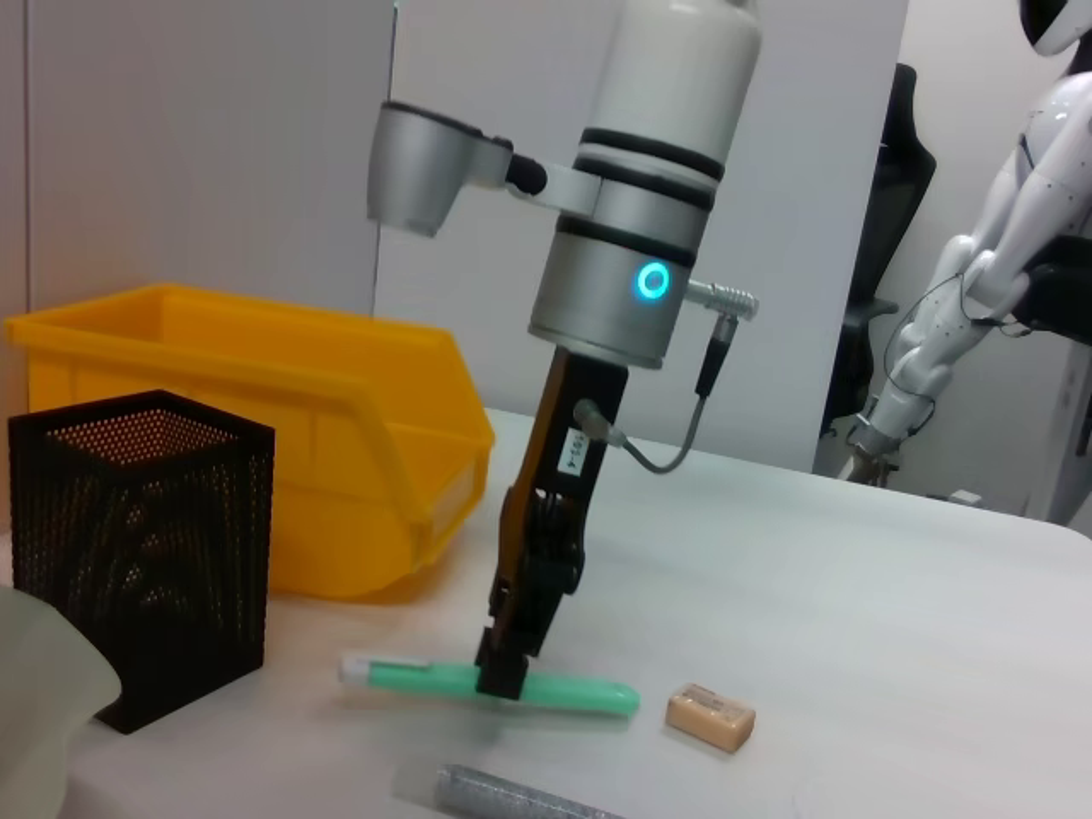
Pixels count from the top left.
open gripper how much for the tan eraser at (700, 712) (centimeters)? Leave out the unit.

2.0

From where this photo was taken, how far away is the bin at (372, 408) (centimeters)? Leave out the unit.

47.6

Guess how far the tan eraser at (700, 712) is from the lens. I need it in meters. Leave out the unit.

0.441

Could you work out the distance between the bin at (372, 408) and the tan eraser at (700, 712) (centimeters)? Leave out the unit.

19.6

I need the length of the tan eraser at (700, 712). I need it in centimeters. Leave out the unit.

3.5

